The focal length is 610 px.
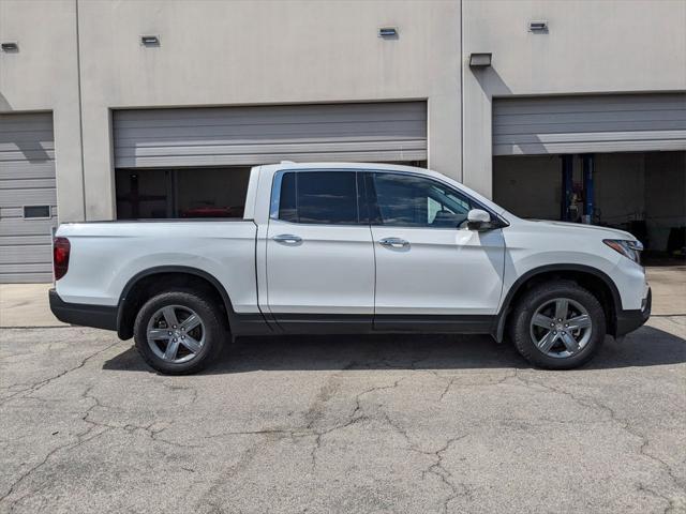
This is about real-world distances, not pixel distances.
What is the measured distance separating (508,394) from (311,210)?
2.37m

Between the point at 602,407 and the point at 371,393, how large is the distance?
1.81 m

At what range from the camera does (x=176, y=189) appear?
16703 millimetres

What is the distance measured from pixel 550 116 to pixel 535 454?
8.15 m

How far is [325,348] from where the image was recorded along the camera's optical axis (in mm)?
6527

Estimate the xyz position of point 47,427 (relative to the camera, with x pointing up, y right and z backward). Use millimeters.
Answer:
(-1249, -2157, -4449)

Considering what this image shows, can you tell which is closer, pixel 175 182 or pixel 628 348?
pixel 628 348

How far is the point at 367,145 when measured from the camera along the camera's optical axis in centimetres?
1083

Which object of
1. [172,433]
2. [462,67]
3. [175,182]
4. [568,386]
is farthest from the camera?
[175,182]

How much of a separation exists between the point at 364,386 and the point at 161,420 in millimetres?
1717

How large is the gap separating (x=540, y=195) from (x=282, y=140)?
11578 millimetres

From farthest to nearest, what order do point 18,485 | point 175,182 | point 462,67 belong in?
1. point 175,182
2. point 462,67
3. point 18,485

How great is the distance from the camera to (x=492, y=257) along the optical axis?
5508 mm

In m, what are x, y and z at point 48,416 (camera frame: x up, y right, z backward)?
(-1.23, -2.27, -4.70)

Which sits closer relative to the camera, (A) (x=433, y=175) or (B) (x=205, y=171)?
(A) (x=433, y=175)

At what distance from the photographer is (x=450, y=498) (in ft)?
10.9

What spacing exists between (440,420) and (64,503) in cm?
252

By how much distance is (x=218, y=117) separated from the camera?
1088 centimetres

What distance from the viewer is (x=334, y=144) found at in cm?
1087

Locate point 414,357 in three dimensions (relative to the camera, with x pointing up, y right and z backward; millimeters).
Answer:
(-1015, 722, -6172)

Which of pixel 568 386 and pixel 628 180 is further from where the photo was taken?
pixel 628 180

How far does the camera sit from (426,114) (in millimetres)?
10734

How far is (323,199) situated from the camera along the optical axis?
5.70m
